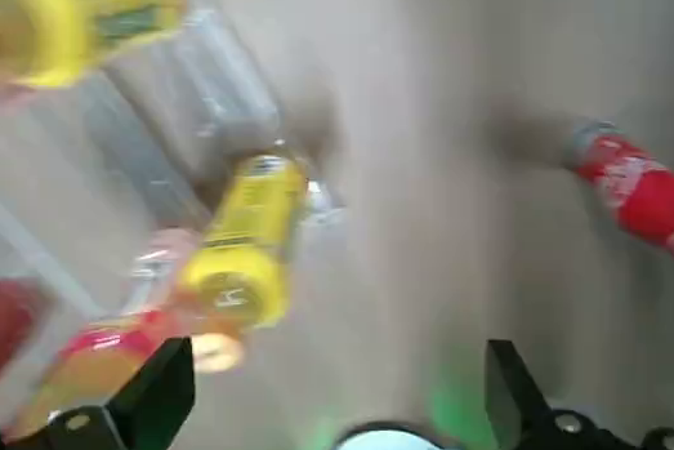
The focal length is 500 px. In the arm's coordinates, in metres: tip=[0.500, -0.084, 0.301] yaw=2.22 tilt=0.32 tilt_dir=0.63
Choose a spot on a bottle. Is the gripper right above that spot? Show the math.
Bottle: at (648, 200)
Going straight down, the gripper lands at: (366, 90)
Error right in the image ≈ 0.191 m
Error up in the image ≈ -0.042 m
Image right, in the arm's axes = (cos(yaw), sin(yaw)) = (cos(2.22), sin(2.22)) = (-0.605, 0.797)
Image up, in the arm's axes = (-sin(yaw), cos(yaw)) = (-0.797, -0.605)
Move = error right * image right + error up * image up = 0.191 * (-0.605, 0.797) + (-0.042) * (-0.797, -0.605) = (-0.082, 0.178) m
Target = tip + move = (0.500, -0.084) + (-0.082, 0.178) = (0.418, 0.094) m
Distance to move = sqrt((-0.082)^2 + 0.178^2) = 0.196 m
Lined up (within 0.02 m)? 0.196 >= 0.02, so no
